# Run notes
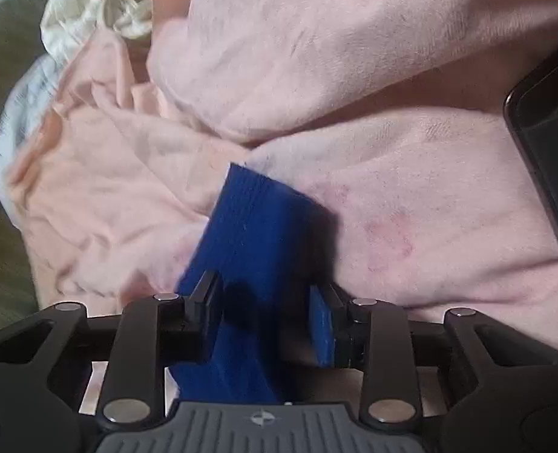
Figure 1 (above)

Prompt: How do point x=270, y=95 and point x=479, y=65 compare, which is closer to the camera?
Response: point x=479, y=65

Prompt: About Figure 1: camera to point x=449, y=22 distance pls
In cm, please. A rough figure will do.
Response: approximately 9 centimetres

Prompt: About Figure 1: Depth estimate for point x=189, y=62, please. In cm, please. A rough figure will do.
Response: approximately 20 centimetres

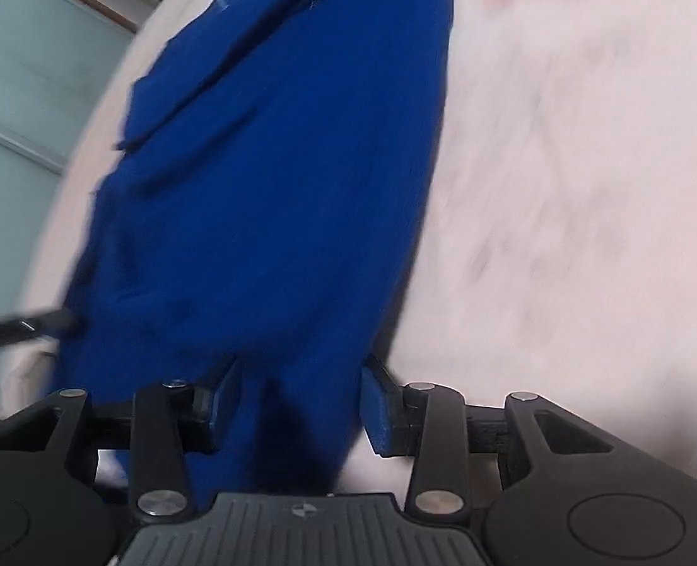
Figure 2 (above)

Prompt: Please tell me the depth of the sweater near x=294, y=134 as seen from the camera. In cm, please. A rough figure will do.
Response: approximately 24 centimetres

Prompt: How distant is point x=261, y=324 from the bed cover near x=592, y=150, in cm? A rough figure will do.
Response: approximately 13 centimetres

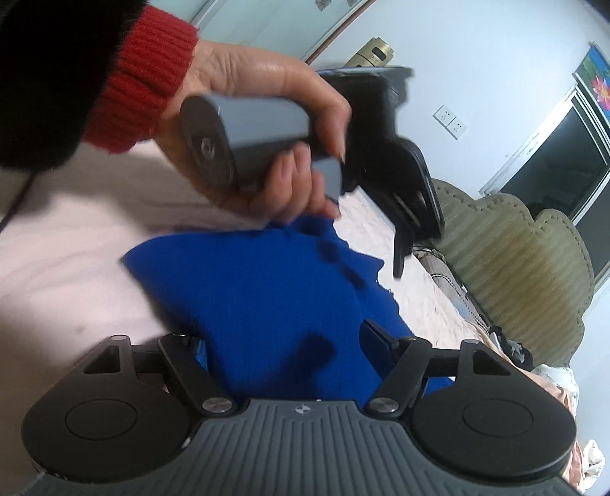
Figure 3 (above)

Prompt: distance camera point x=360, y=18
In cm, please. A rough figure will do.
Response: approximately 112 centimetres

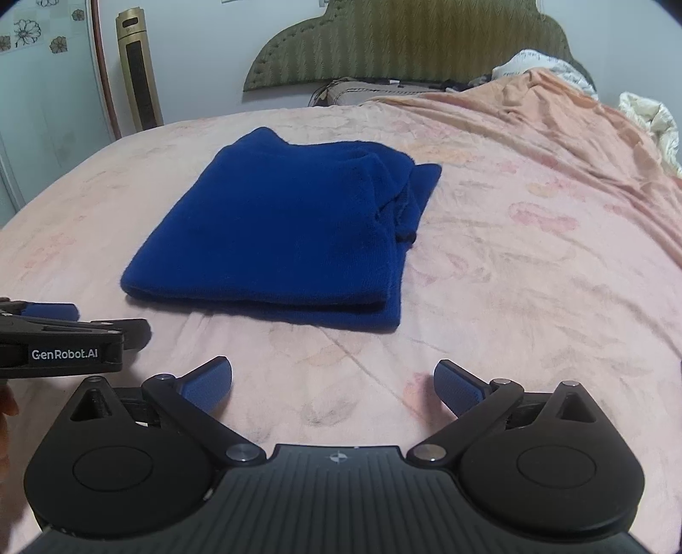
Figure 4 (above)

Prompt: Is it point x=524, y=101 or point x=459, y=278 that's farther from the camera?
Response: point x=524, y=101

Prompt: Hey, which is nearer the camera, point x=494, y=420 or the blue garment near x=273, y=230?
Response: point x=494, y=420

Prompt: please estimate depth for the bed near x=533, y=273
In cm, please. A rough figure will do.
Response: approximately 21 centimetres

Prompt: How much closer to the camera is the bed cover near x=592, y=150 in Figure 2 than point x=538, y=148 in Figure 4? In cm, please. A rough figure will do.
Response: 25 centimetres

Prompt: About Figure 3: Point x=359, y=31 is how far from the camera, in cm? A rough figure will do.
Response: approximately 115 centimetres

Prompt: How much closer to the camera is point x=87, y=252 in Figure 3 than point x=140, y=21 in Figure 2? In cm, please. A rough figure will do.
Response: 141 centimetres

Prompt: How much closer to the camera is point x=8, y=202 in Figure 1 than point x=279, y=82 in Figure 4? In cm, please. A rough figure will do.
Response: 63 centimetres

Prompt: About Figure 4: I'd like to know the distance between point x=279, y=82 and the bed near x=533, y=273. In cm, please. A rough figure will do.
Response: approximately 146 centimetres

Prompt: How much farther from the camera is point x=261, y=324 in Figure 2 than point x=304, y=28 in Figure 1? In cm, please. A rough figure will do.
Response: 5 centimetres

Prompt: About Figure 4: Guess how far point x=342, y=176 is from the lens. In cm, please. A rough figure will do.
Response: approximately 27 centimetres

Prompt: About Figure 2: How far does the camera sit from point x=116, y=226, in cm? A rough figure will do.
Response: approximately 34 centimetres

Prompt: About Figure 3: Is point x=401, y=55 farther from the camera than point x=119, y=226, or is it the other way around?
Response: point x=401, y=55

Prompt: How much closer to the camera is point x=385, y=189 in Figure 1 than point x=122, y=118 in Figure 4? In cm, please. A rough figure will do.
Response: 110 centimetres

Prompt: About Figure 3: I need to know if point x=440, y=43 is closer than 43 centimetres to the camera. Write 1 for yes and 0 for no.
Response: 0

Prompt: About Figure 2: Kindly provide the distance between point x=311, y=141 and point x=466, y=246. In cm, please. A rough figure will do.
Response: approximately 12 centimetres

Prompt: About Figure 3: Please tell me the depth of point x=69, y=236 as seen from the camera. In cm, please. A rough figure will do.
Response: approximately 11 centimetres

